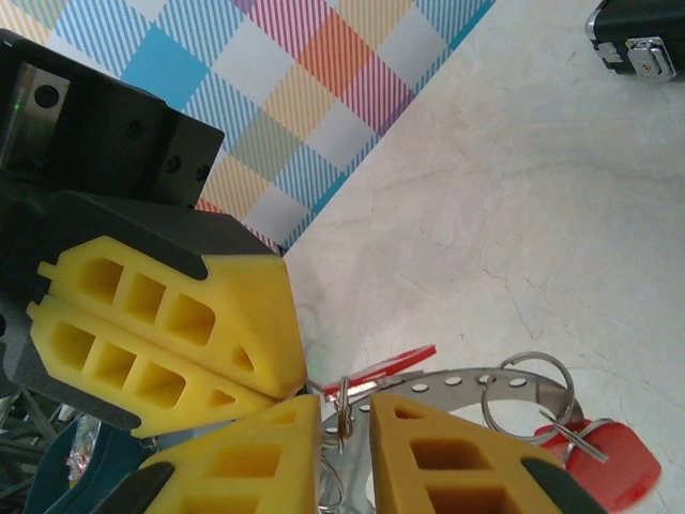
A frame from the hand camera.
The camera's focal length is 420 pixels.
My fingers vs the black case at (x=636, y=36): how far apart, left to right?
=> 21.9 centimetres to the right or so.
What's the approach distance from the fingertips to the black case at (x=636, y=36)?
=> Estimated 28.4 centimetres.
